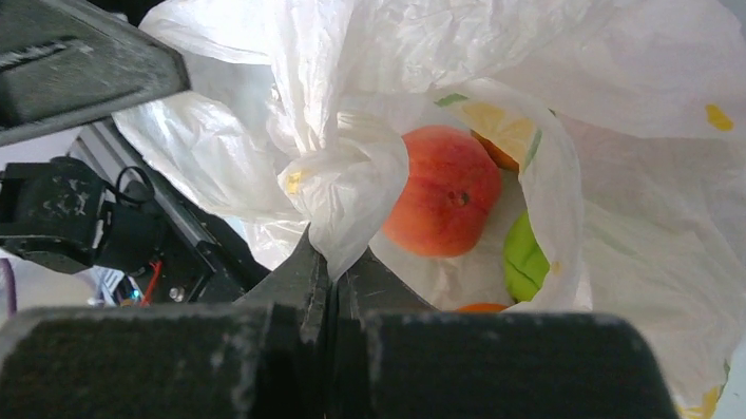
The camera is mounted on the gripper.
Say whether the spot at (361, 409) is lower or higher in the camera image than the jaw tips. lower
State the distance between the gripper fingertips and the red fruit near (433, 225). 0.14 m
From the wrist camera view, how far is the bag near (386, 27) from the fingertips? 0.06 m
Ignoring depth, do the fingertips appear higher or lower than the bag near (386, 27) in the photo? lower
